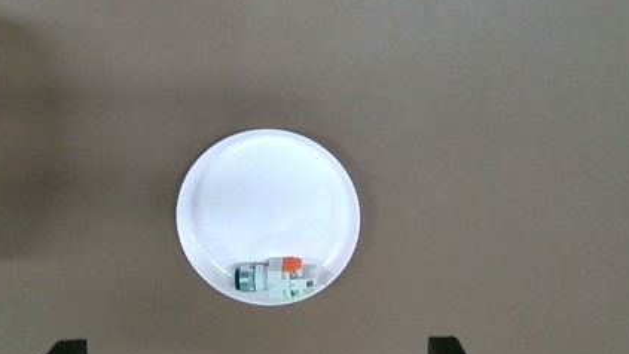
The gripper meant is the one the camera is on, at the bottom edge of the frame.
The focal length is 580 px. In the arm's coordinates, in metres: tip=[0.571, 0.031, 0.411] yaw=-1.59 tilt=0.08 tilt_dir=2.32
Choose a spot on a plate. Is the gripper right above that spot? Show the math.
Plate: pixel (268, 195)
Where the gripper would land: (307, 124)
Error right in the picture ≈ -0.039 m
Error up in the picture ≈ -0.072 m
Picture right, in the arm's axes = (cos(yaw), sin(yaw)) = (cos(-1.59), sin(-1.59)) = (-0.019, -1.000)
Picture up, in the arm's axes = (-sin(yaw), cos(yaw)) = (1.000, -0.019)
Move = error right × picture right + error up × picture up = -0.039 × (-0.019, -1.000) + (-0.072) × (1.000, -0.019) = (-0.071, 0.040) m
New position = tip + move = (0.571, 0.031) + (-0.071, 0.040) = (0.500, 0.071) m
Distance to move = √((-0.071)² + 0.040²) = 0.081 m
Lined up (within 0.02 m)? 0.081 ≥ 0.02, so no
